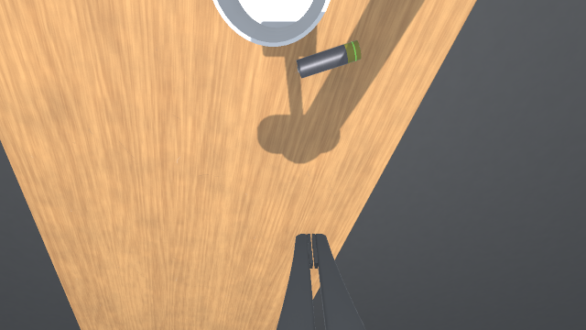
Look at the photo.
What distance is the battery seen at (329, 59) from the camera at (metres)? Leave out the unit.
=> 0.284
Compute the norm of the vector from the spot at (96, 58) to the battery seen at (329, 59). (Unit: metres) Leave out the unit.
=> 0.266
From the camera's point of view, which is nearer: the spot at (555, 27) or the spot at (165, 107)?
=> spot at (165, 107)
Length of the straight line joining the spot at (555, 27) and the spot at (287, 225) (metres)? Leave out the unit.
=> 1.283
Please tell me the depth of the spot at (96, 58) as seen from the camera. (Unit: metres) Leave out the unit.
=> 0.297
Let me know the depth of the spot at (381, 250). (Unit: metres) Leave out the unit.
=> 1.692
